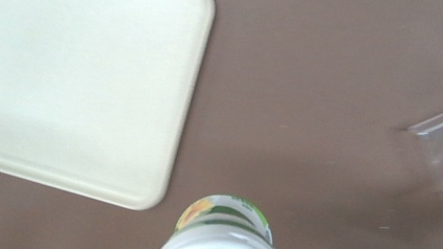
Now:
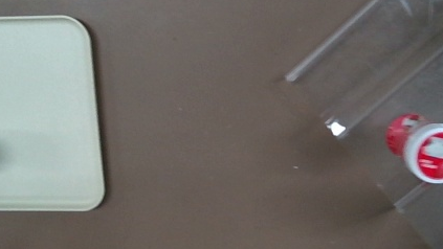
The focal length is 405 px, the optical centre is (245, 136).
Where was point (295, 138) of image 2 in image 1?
[397, 197]
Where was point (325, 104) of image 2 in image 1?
[441, 170]
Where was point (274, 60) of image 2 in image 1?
[408, 106]
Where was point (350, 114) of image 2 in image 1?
out of view
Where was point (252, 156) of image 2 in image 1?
[344, 202]
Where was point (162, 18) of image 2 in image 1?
[303, 18]
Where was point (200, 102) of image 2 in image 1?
[309, 125]
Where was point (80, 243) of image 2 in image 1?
[107, 242]
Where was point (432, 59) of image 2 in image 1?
out of view
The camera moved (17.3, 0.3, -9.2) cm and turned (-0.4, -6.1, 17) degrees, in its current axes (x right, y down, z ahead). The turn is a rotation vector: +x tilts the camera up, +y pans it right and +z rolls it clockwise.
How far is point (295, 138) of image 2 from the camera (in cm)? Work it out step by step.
Same point in image 1: (397, 197)
Lens distortion: small
Without the rotation = (397, 197) rotated by (0.4, 6.1, -17) degrees = (459, 141)
Shift in x = 459 − 295 = 164 px
Pixels from centre = 459 − 245 = 214 px
Depth = (focal length × move right − pixels from centre × move ahead) ÷ shift = (405 × 17.3 − 214 × (-9.2)) ÷ 164 = (7006.5 − (-1968.8)) ÷ 164 = 8975.3 ÷ 164 = 54.7 cm
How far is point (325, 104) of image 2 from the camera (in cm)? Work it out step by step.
Same point in image 1: (441, 170)
Lens distortion: small
Without the rotation = (441, 170) rotated by (0.4, 6.1, -17) degrees = (498, 100)
Shift in x = 498 − 325 = 173 px
Pixels from centre = 498 − 245 = 253 px
Depth = (focal length × move right − pixels from centre × move ahead) ÷ shift = (405 × 17.3 − 253 × (-9.2)) ÷ 173 = (7006.5 − (-2327.6)) ÷ 173 = 9334.1 ÷ 173 = 54.0 cm
